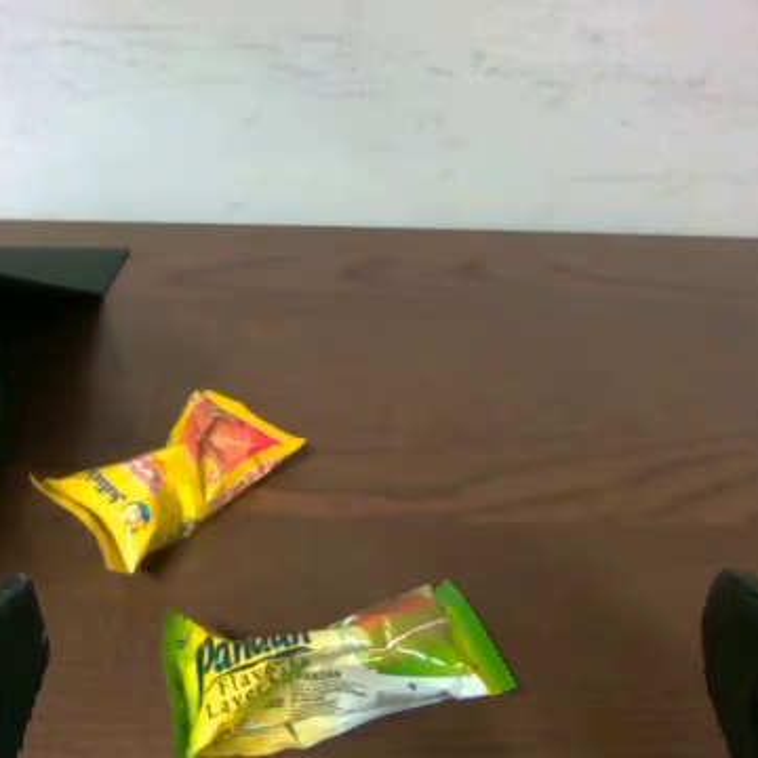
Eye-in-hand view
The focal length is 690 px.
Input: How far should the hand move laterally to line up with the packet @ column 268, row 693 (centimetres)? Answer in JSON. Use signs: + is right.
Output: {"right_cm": -3.2}
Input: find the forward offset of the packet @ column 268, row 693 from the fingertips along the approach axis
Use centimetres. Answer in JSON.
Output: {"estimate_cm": 9.1}
